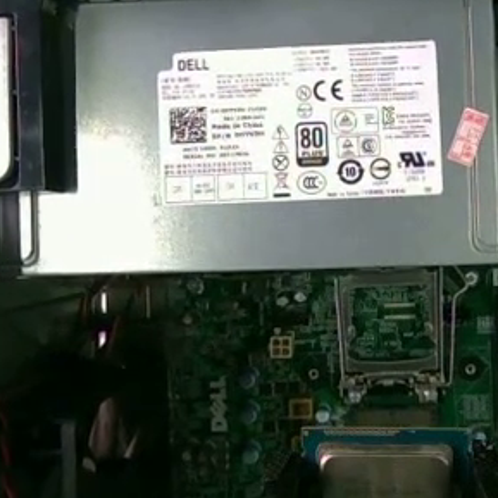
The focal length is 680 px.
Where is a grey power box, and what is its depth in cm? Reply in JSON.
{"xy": [271, 124], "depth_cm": 18.8}
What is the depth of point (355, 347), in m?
0.326
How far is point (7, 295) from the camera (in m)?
0.192
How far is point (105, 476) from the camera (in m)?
0.223
